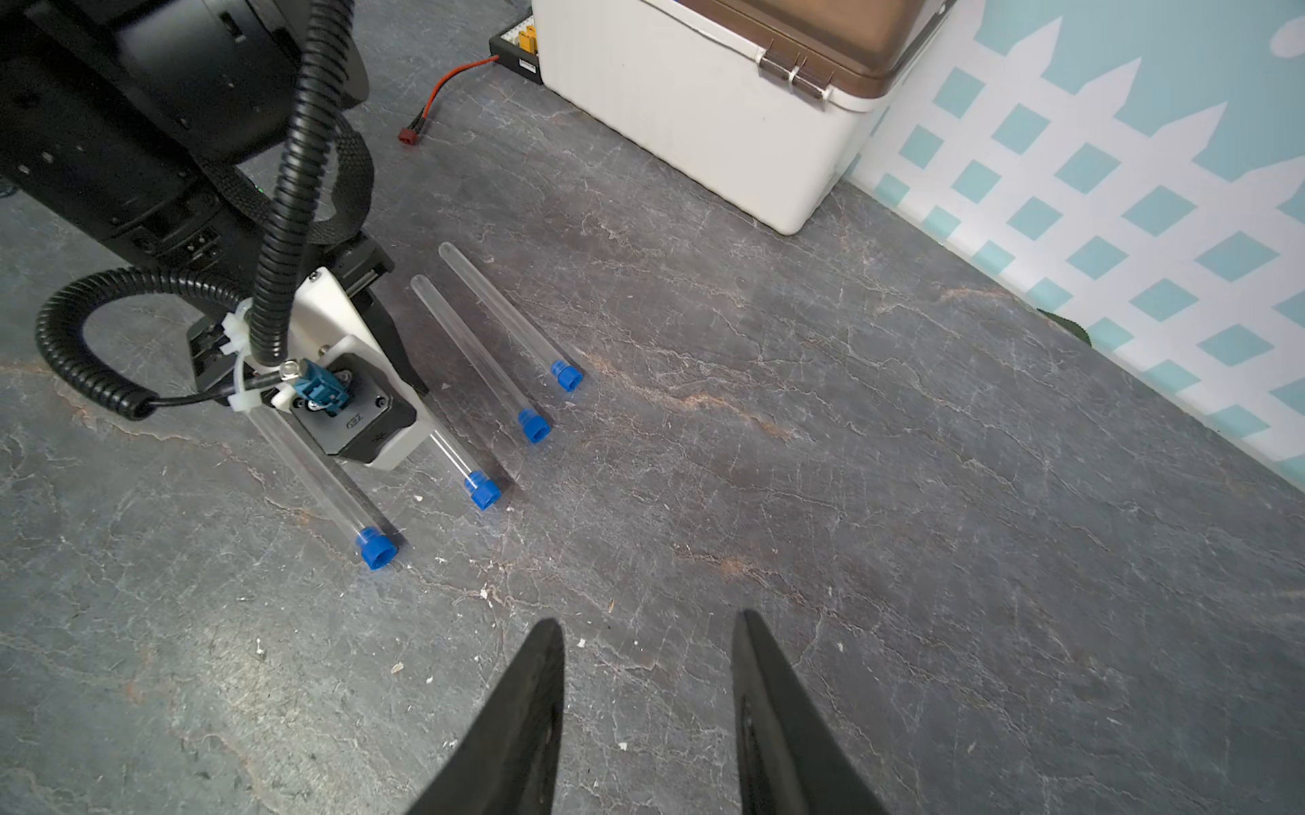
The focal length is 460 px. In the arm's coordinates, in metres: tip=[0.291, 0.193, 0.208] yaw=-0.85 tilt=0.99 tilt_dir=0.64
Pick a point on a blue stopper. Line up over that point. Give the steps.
Blue stopper: at (482, 487)
Spot straight below the gripper: (602, 669)
Offset right in the image: about -0.080 m
Offset up in the image: about 0.092 m
Image right, in the arm's axes = (cos(yaw), sin(yaw)) = (cos(-0.85), sin(-0.85)) = (0.660, -0.751)
Image up, in the arm's axes = (-sin(yaw), cos(yaw)) = (0.751, 0.660)
Move = offset right * image right + offset up * image up = -0.080 * (0.660, -0.751) + 0.092 * (0.751, 0.660) = (0.016, 0.121) m
New position = tip + move = (0.291, 0.193) + (0.016, 0.121) = (0.307, 0.314) m
Length of the move = sqrt(0.016^2 + 0.121^2) = 0.122 m
Lined up before moving (within 0.02 m)? 0.122 >= 0.02, so no
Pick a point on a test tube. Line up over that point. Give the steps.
Test tube: at (523, 329)
Spot straight below the gripper: (602, 669)
Offset right in the image: about -0.072 m
Offset up in the image: about 0.211 m
Image right, in the arm's axes = (cos(yaw), sin(yaw)) = (cos(-0.85), sin(-0.85)) = (0.660, -0.751)
Image up, in the arm's axes = (-sin(yaw), cos(yaw)) = (0.751, 0.660)
Move = offset right * image right + offset up * image up = -0.072 * (0.660, -0.751) + 0.211 * (0.751, 0.660) = (0.111, 0.193) m
New position = tip + move = (0.291, 0.193) + (0.111, 0.193) = (0.402, 0.386) m
Length of the move = sqrt(0.111^2 + 0.193^2) = 0.223 m
Lined up before moving (within 0.02 m)? 0.223 >= 0.02, so no
